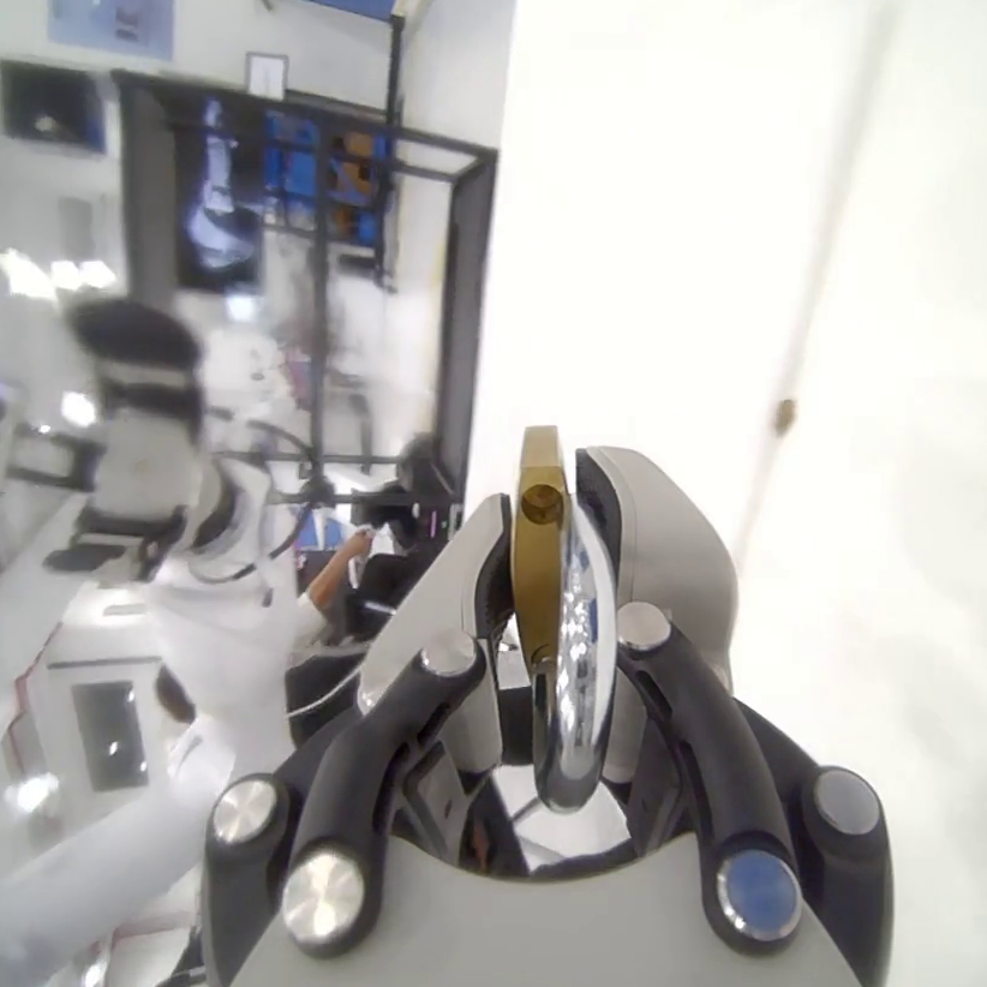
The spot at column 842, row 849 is 0.11 metres above the work surface.
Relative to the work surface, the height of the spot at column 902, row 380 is 0.00 metres.
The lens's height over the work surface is 0.17 metres.
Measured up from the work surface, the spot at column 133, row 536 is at 0.25 metres.
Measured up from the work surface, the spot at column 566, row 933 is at 0.15 metres.
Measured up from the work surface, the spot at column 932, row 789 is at 0.00 metres.
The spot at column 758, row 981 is 0.13 metres above the work surface.
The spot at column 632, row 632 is 0.12 metres above the work surface.
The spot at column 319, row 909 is 0.17 metres above the work surface.
